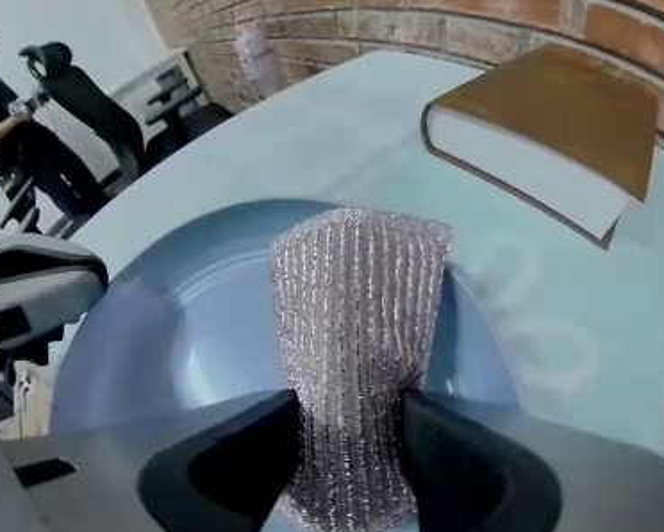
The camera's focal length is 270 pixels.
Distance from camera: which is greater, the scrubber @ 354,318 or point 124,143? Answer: point 124,143
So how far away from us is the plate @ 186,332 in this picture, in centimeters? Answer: 16.3 centimeters
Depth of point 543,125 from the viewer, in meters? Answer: 0.138 meters
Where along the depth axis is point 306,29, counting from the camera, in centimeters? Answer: 49.4 centimeters
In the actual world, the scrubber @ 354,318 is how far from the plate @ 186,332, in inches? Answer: 4.8 inches
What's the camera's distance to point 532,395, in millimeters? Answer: 104 millimeters
